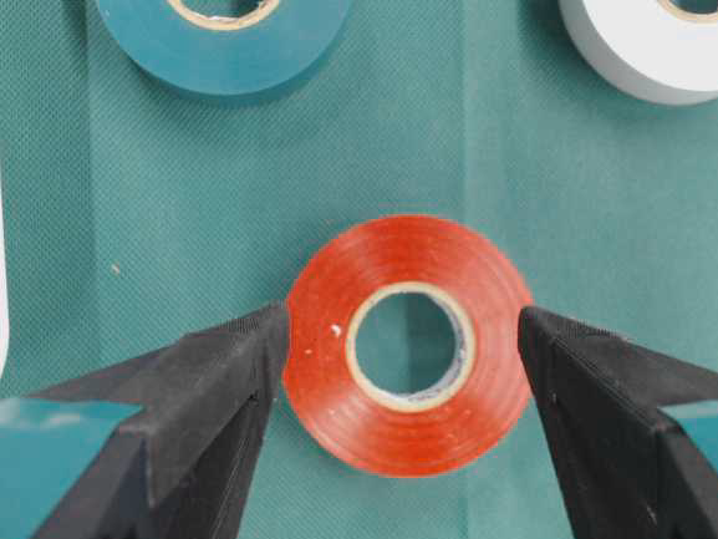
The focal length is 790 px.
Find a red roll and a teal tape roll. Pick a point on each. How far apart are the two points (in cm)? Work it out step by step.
Red roll: at (427, 432), depth: about 22.5 cm
Teal tape roll: at (250, 55), depth: about 22.2 cm
Difference in the image plane: about 11.7 cm
Depth difference = 22.5 - 22.2 = 0.3 cm
Distance = sqrt(difference in the image plane^2 + depth difference^2) = sqrt(11.7^2 + 0.3^2) = 11.7 cm
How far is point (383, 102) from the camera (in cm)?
24.1
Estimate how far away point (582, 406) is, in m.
0.12
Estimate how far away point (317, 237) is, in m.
0.24
